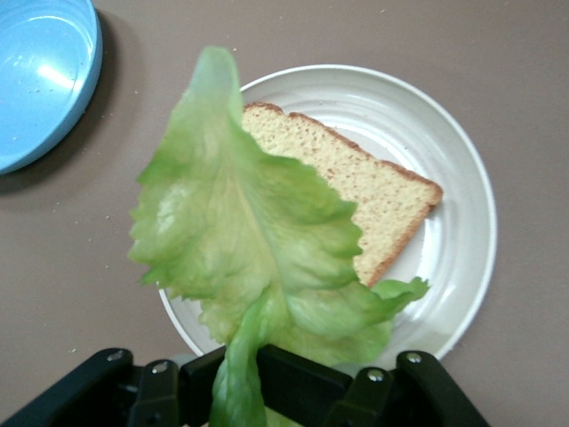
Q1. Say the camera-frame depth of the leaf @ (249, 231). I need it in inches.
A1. ~5.1 inches

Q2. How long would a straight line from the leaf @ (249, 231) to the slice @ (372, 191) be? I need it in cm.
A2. ~9.5 centimetres

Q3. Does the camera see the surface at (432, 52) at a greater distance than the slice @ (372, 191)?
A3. Yes

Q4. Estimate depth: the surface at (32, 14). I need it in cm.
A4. ~30.6 centimetres

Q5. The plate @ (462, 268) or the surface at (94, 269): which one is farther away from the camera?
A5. The surface at (94, 269)

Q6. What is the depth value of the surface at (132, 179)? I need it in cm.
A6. ~26.3 centimetres

